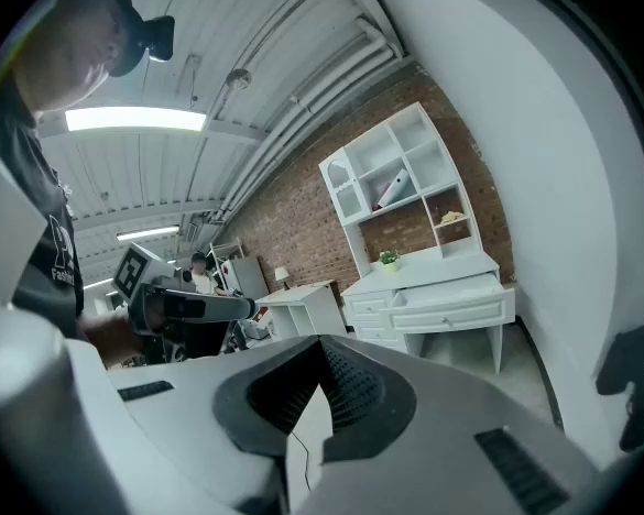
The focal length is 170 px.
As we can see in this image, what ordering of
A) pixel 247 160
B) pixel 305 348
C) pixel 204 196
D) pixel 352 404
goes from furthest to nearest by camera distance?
pixel 204 196, pixel 247 160, pixel 305 348, pixel 352 404

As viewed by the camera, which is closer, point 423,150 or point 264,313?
point 423,150

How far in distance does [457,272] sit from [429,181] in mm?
817

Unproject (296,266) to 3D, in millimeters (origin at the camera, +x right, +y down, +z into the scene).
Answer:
(-384, 142, 2490)

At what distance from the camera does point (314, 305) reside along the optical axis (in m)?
1.746

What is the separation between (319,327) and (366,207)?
130.6 centimetres

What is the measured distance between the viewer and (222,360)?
6.5 cm

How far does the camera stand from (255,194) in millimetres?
2759

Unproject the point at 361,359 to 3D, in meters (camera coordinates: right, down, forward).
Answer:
(0.020, 0.052, 0.076)

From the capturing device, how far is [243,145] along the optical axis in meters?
2.014

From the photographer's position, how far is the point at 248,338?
2852mm

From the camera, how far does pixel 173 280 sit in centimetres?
18.7

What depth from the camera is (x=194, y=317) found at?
150 mm

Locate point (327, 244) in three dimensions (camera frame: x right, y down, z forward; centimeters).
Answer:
(6.8, -15.9, 206.2)

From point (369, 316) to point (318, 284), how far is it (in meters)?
1.010

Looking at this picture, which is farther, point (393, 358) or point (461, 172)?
point (461, 172)

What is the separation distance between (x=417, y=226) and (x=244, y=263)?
2.731 meters

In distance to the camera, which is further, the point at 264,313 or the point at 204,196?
the point at 204,196

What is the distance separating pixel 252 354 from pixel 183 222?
475.3cm

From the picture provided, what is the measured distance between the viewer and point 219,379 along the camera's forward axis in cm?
5.0

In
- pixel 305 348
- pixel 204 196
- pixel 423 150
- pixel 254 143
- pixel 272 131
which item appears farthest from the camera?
pixel 204 196

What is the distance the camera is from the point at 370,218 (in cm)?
163.9

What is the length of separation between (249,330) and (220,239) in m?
2.792
